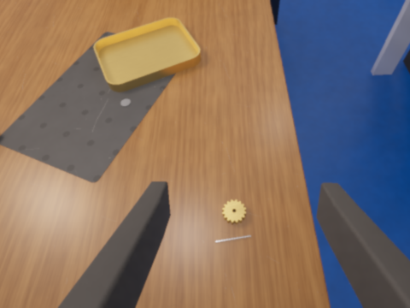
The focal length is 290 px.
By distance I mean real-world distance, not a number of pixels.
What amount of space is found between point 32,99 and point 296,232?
23.56 inches

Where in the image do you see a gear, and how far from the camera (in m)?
[230, 213], 0.446 m

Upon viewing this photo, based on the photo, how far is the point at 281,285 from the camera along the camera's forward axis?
39.5cm

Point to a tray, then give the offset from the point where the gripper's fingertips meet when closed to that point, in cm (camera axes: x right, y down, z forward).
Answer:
(146, 54), offset (-15.6, -25.8, 53.9)

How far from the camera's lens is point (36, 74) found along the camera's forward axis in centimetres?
68.8

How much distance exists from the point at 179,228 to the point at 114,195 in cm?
12.9

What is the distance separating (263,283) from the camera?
0.40m

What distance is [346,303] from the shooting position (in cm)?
109.9

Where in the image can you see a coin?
(126, 103)

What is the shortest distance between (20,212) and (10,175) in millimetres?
84

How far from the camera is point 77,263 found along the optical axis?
1.445 ft

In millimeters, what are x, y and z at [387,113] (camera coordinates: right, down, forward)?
(1027, -228, 1572)

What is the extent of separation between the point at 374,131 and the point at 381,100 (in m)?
0.24

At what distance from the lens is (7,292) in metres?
0.43

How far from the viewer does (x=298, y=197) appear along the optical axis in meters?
0.46

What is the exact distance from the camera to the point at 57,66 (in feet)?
2.29

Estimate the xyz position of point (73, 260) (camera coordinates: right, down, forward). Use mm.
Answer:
(-196, 159, 444)
